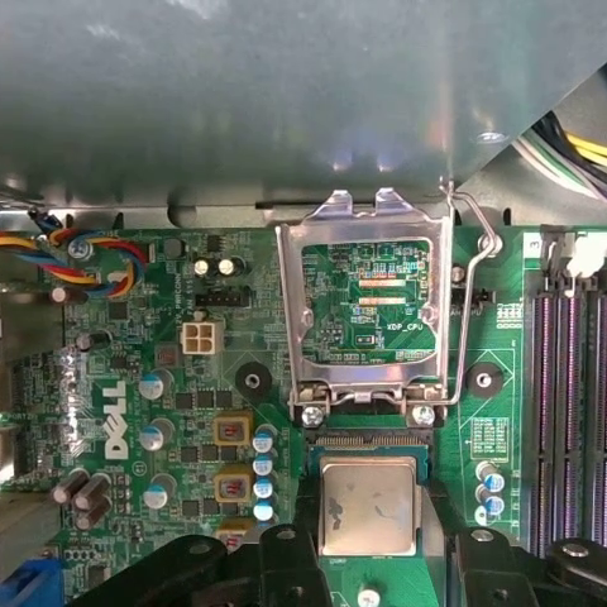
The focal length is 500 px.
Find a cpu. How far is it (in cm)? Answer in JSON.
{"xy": [368, 507], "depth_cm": 15.6}
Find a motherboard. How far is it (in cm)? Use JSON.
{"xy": [503, 334], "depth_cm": 16.1}
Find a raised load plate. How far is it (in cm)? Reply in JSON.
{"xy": [288, 318], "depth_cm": 14.3}
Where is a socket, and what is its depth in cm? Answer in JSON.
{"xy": [362, 443], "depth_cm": 15.9}
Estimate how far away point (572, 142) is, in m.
0.139
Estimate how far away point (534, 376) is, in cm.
15.5
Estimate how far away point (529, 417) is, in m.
0.158
